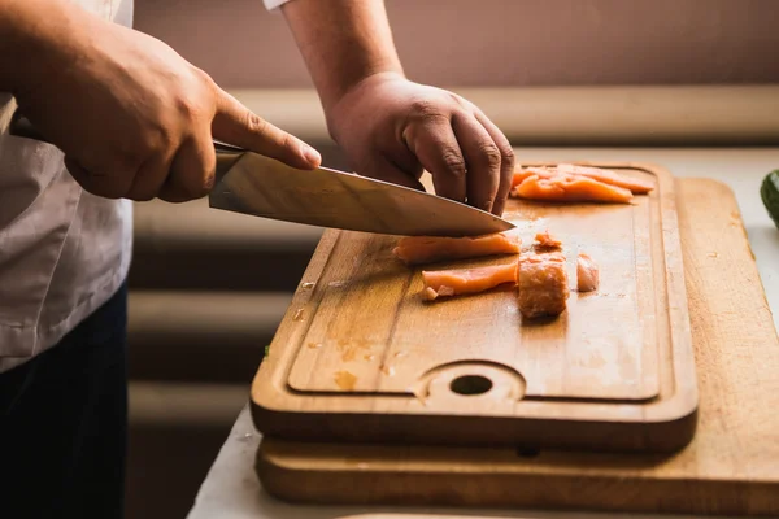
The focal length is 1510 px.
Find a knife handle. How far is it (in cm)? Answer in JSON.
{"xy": [31, 132], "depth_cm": 83.5}
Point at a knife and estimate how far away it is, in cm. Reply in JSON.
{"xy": [325, 197], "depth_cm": 94.0}
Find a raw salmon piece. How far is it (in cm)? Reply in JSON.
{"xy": [455, 248], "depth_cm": 98.5}
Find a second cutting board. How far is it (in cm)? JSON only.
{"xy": [490, 347], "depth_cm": 86.5}
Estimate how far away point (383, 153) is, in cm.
102.5
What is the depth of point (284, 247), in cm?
132.8
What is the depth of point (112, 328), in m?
1.080
